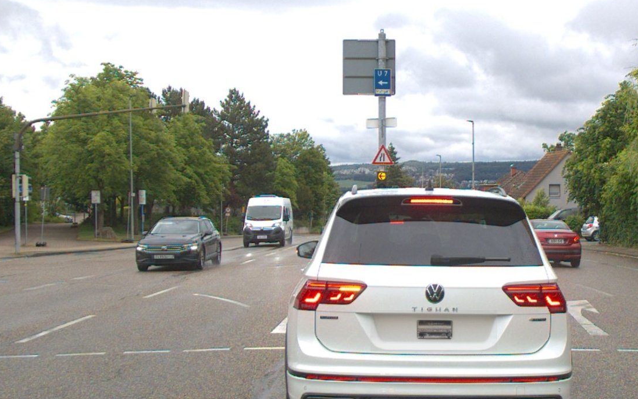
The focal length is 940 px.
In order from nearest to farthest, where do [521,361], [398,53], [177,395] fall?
1. [521,361]
2. [177,395]
3. [398,53]

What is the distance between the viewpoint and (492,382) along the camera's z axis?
5272 mm

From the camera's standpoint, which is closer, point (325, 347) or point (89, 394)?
point (325, 347)

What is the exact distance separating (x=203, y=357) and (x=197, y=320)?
11.4 feet

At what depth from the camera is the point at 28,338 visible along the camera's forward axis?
41.0 ft

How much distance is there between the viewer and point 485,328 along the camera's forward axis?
534cm

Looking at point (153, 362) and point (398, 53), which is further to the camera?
point (398, 53)

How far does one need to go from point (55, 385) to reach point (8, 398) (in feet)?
2.24

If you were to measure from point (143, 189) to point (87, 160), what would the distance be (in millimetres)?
9482

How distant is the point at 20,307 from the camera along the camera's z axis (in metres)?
16.9

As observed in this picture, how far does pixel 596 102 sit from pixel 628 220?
810cm

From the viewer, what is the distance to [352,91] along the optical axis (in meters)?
35.8

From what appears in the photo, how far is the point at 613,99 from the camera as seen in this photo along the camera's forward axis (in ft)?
158

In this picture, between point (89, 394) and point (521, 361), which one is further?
point (89, 394)

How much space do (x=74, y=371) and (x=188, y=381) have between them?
1552 mm

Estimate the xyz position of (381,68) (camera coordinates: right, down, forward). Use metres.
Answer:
(2.35, -4.68, 35.40)

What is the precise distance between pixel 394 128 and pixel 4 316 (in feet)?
71.6

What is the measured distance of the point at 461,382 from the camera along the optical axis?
5.18m

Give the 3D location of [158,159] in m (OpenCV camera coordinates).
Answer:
(-11.00, -2.62, 66.49)

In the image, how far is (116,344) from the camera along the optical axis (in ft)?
38.0

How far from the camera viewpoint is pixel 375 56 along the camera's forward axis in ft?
117

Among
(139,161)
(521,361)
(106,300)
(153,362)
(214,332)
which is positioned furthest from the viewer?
(139,161)

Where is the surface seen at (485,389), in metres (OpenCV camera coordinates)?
(0.94, 1.02, 5.22)
